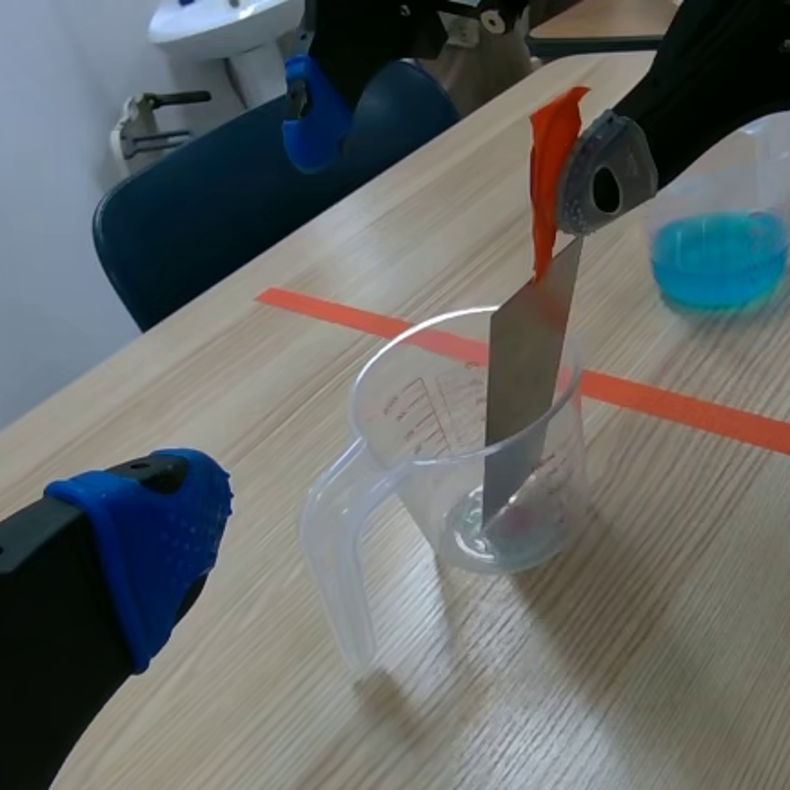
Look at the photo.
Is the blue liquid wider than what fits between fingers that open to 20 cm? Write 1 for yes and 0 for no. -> 0
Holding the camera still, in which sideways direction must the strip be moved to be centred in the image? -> left
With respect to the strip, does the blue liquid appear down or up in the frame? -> up
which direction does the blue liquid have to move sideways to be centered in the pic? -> left
